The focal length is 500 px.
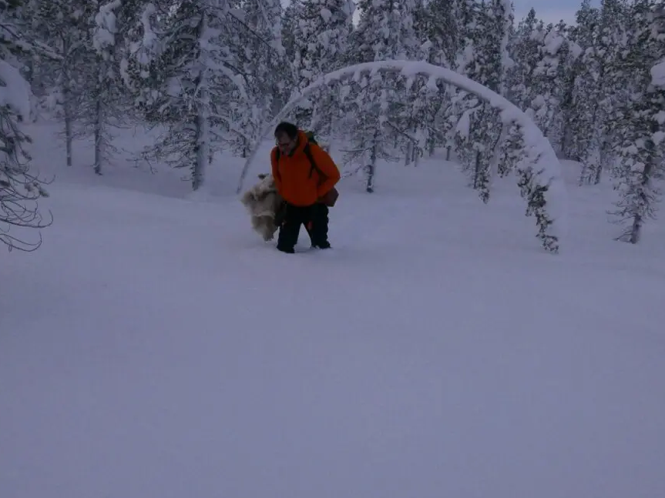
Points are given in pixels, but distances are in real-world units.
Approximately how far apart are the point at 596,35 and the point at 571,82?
9583 mm

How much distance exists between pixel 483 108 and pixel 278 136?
5.07 meters

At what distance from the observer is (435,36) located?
98.6 ft

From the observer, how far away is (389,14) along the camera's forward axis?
75.9ft

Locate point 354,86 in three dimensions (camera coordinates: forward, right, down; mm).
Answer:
(17787, 798, -5804)

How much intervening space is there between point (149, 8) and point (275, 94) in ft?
17.1

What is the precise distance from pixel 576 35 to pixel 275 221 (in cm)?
6142

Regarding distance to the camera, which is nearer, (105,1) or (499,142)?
(499,142)

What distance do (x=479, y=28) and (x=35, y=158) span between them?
2643cm

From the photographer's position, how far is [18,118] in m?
4.89

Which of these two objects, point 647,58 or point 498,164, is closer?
point 498,164

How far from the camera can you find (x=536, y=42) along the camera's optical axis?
38202 millimetres

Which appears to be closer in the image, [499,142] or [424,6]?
[499,142]

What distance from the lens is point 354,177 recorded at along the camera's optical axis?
97.2 feet

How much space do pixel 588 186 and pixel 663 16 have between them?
2671cm

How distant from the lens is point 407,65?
391 inches

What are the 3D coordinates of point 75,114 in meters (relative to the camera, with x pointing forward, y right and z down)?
(25.23, -12.95, -6.80)

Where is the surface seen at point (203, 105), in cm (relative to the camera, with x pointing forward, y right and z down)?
(1678, -431, -482)

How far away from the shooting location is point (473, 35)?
31230 millimetres

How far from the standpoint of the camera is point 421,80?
1288 centimetres

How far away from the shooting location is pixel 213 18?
1631 cm

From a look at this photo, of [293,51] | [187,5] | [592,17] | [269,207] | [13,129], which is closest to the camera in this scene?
[13,129]

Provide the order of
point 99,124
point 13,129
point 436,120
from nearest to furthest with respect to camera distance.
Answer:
1. point 13,129
2. point 436,120
3. point 99,124
